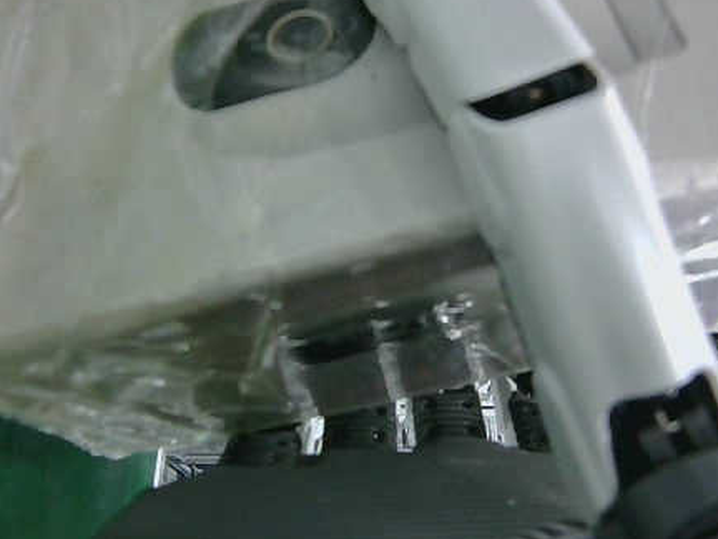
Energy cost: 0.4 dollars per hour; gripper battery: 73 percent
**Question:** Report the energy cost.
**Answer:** The energy cost is 0.4 dollars per hour.

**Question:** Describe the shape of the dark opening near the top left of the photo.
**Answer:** It is an elongated oval with rounded ends.

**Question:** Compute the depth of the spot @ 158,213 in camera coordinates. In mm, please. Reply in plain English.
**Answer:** The spot @ 158,213 is at a depth of 177 mm.

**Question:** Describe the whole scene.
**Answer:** A close-up view shows a pale object covered in clear, wrinkled plastic, with a smooth silvery-white robot part running down the right side. Dark, ridged gripper parts are along the bottom edge, and a green surface shows in the lower left corner.

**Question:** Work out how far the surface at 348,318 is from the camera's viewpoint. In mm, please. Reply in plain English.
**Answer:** Relative to the camera, the surface at 348,318 sits at a depth of 190 mm.

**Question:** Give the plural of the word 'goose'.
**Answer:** Geese

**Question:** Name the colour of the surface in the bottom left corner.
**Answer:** The surface in the bottom left corner is green.

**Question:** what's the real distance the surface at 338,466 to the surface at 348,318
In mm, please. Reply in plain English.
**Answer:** In the real scene, the surface at 338,466 and the surface at 348,318 are separated by 35 mm, point to point.

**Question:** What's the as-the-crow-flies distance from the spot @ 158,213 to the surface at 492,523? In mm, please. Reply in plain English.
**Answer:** The spot @ 158,213 and the surface at 492,523 sit about 98 mm from each other.

